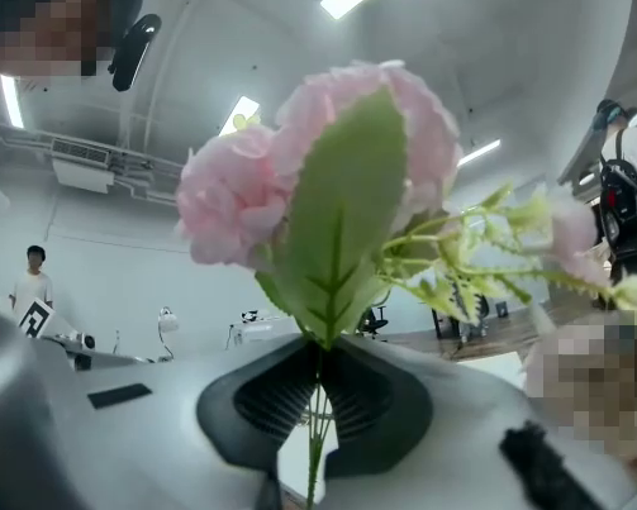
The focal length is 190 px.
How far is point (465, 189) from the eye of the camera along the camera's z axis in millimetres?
3483

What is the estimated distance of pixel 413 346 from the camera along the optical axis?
3.196 meters

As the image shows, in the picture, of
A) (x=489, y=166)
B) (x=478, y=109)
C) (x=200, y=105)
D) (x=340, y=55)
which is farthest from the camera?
(x=489, y=166)

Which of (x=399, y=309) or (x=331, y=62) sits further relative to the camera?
(x=399, y=309)

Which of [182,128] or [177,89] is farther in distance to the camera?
[182,128]

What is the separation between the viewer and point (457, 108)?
2.296 metres

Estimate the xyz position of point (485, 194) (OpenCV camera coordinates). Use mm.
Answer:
(3587, -1212, 3172)

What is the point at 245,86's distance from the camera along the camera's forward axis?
181.4cm

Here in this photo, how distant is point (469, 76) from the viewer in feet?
5.534

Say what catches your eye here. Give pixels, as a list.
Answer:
- pink flowers (247, 196)
- broad leaf (340, 210)

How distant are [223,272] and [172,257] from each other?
0.928 meters

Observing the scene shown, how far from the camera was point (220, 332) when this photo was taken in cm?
306.9

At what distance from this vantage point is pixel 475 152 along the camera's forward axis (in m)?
2.479

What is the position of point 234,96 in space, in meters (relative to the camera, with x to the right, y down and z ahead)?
(-1.128, -2.049, 1.916)

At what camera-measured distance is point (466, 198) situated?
11.390 ft

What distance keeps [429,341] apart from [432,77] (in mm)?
4370

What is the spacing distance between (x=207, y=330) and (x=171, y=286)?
3.043ft

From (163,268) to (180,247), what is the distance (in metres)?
0.465
